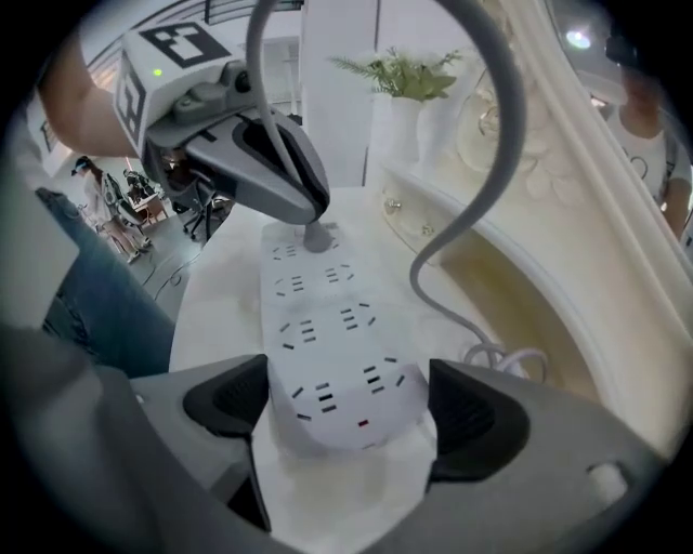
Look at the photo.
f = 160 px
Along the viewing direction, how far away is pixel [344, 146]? 57.2 cm
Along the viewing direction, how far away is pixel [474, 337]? 13.3 cm
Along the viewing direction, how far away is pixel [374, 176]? 62.6 cm
